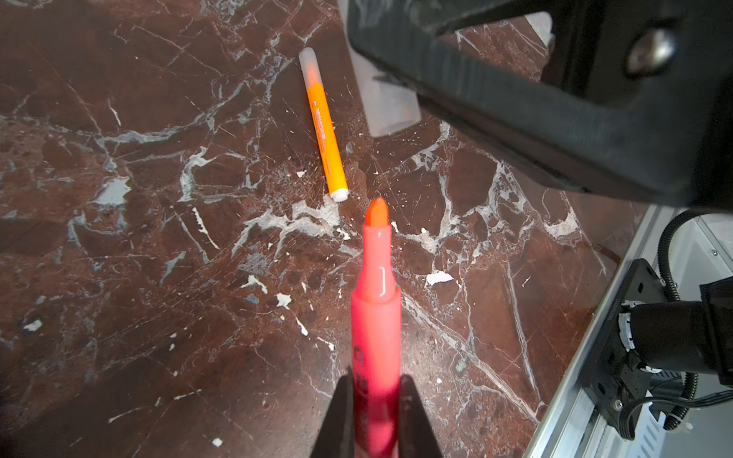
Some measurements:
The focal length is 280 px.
What depth does the camera see the capped orange pen near x=323, y=129 at (centimeters)? Roughly is fine. Spell it out.
Twenty-four centimetres.
The pink-red pen near x=375, y=307 is how far from the camera (centimeters)? Roughly is fine. Spell it out.
Eight centimetres.
What's the range from the camera to pixel x=416, y=289 (centimeters)? Roughly is fine. Spell it out.
Twenty-four centimetres.
Could you work out the distance between the capped orange pen near x=323, y=129 and the pink-red pen near x=375, y=307 (centimeters)? Roughly is fine. Spell it out.
Nineteen centimetres.
Does the camera see pixel x=216, y=416 at a greater distance than pixel x=399, y=173? Write 1 for yes and 0 for no.
0
Distance of pixel x=169, y=201 from the lens (centimeters)? Roughly is fine. Spell it out.
Twenty centimetres.
